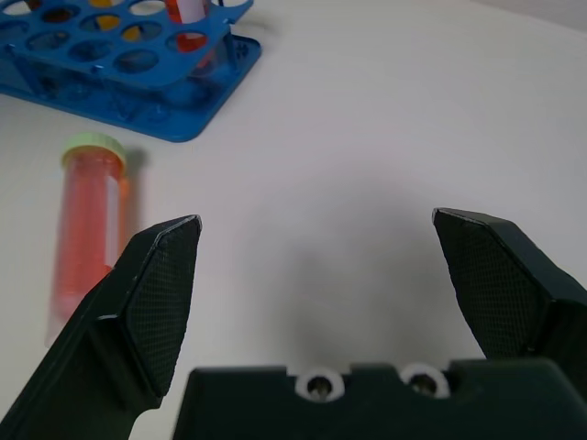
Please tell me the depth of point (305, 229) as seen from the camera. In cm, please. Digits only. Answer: 20.6
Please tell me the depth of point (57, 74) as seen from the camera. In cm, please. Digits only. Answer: 27.1
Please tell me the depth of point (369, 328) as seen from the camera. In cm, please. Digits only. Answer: 17.1
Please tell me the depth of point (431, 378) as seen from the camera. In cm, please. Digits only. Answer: 5.4
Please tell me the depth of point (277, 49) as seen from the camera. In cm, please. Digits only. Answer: 31.6
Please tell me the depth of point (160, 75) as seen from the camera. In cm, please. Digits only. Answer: 22.6
